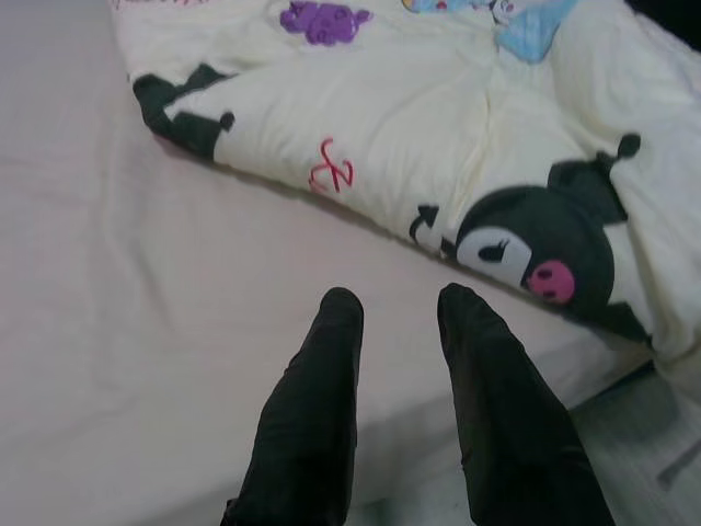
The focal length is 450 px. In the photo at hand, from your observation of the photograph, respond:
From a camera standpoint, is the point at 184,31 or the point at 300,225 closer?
the point at 300,225

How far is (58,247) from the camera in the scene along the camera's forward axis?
1.442 ft

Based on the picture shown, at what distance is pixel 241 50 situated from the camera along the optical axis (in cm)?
50.6

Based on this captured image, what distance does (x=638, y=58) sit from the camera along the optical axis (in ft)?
1.111

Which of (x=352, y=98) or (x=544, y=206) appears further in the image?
(x=352, y=98)

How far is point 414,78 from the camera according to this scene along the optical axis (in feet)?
1.342

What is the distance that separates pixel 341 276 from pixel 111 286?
0.213 metres

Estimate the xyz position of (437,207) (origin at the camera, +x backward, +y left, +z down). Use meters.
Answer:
(-0.363, -0.069, -0.045)

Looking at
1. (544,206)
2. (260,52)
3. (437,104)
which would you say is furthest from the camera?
(260,52)

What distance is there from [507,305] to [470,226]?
0.078 metres

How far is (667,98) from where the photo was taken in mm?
318

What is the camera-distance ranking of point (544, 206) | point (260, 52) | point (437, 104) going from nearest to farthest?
1. point (544, 206)
2. point (437, 104)
3. point (260, 52)

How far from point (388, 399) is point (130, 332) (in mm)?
227

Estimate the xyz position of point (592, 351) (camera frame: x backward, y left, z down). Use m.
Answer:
(-0.372, -0.201, 0.074)

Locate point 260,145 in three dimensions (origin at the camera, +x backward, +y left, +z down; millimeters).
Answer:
(-414, 86, -109)

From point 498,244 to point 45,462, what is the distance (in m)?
0.379

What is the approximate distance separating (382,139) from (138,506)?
33.9cm

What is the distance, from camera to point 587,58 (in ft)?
1.183

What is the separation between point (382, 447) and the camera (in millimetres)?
362

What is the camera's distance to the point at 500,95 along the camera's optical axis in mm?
395

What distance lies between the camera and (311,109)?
0.398 m

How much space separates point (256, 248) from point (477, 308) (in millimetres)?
343

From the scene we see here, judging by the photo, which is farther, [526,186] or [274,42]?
[274,42]
